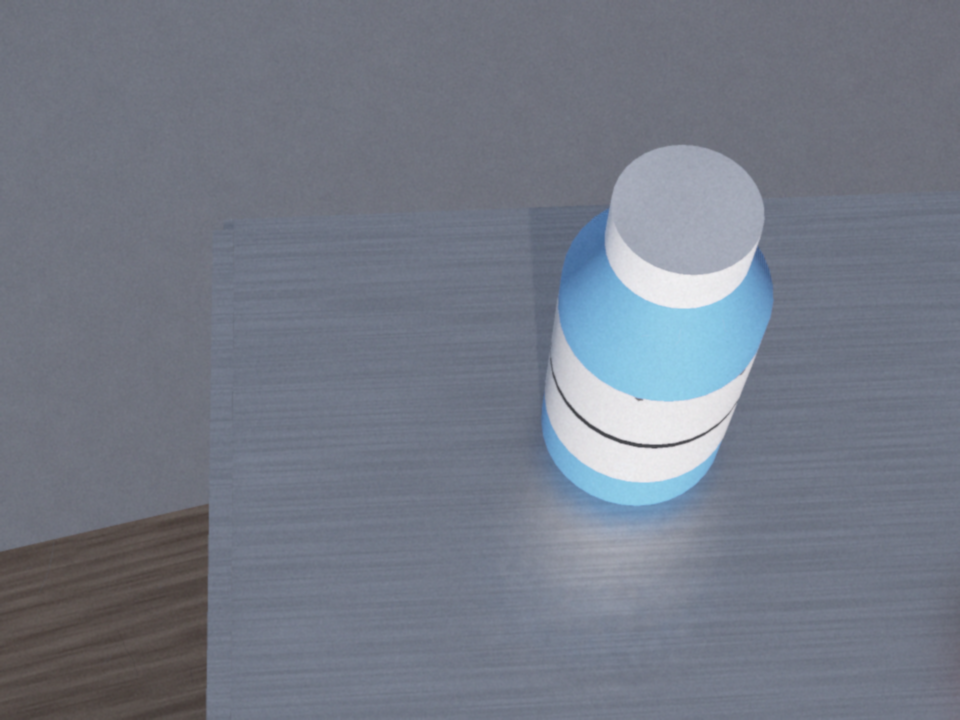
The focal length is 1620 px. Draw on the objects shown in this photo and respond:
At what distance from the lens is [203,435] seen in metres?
1.598

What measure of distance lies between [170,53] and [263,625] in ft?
4.971

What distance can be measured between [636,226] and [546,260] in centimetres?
11.2

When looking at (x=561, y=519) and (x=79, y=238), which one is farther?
(x=79, y=238)

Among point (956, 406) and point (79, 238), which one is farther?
point (79, 238)

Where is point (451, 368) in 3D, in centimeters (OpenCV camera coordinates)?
(-0.7, 0.2, 41.0)

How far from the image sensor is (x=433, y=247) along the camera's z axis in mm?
426

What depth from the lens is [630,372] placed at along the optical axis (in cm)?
33.3

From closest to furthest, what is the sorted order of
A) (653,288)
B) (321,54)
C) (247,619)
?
(653,288), (247,619), (321,54)

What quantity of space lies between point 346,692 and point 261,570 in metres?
0.036

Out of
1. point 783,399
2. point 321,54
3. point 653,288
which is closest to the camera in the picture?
point 653,288

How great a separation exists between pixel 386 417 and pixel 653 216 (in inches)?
4.45

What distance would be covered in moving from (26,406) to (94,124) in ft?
1.120

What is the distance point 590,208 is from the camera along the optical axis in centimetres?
43.2

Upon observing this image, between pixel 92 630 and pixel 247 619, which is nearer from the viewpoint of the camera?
pixel 247 619

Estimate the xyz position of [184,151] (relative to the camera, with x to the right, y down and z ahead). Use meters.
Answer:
(-0.320, -0.226, 1.749)

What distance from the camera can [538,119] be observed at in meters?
1.781

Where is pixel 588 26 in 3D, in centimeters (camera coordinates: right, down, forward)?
(12.4, -38.0, 184.1)

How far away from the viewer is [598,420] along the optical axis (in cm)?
35.9

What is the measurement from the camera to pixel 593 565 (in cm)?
38.7

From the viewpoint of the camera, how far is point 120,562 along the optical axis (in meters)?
0.768

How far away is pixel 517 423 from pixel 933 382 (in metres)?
0.107

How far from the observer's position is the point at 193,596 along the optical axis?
2.499 ft
